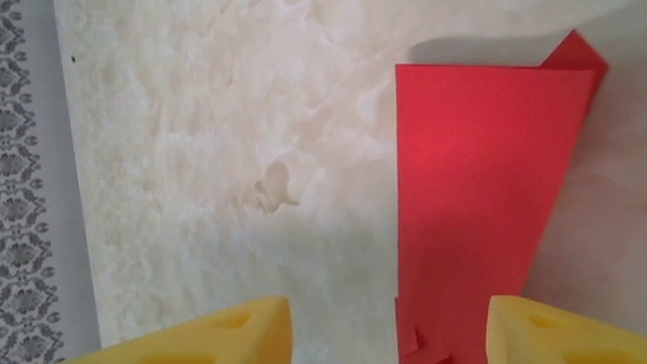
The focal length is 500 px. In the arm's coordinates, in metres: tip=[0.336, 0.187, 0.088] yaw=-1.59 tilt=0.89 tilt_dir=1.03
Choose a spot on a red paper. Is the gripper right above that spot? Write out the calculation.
Red paper: at (487, 134)
Where the gripper would land: (589, 238)
Offset right in the image ≈ -0.032 m
Offset up in the image ≈ 0.030 m
Image right, in the arm's axes = (cos(yaw), sin(yaw)) = (cos(-1.59), sin(-1.59)) = (-0.019, -1.000)
Image up, in the arm's axes = (-sin(yaw), cos(yaw)) = (1.000, -0.019)
Move = offset right × image right + offset up × image up = -0.032 × (-0.019, -1.000) + 0.030 × (1.000, -0.019) = (0.031, 0.031) m
New position = tip + move = (0.336, 0.187) + (0.031, 0.031) = (0.367, 0.218) m
Distance to move = √(0.031² + 0.031²) = 0.044 m
Lined up (within 0.02 m)? 0.044 ≥ 0.02, so no
